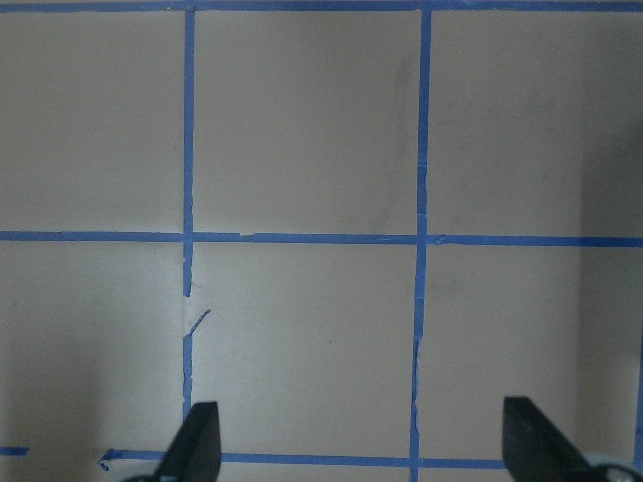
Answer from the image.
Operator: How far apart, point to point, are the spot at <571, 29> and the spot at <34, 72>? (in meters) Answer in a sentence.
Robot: The Euclidean distance from the spot at <571, 29> to the spot at <34, 72> measures 0.561 m.
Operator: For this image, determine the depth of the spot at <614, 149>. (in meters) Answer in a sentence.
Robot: The spot at <614, 149> sits 0.479 m from the camera.
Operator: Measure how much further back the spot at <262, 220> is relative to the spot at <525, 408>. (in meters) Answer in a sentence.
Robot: With the spot at <525, 408> set to zero depth, the spot at <262, 220> sits at 0.358 m.
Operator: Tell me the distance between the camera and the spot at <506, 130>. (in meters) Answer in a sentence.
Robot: By my estimate, the spot at <506, 130> is 0.480 m from the camera.
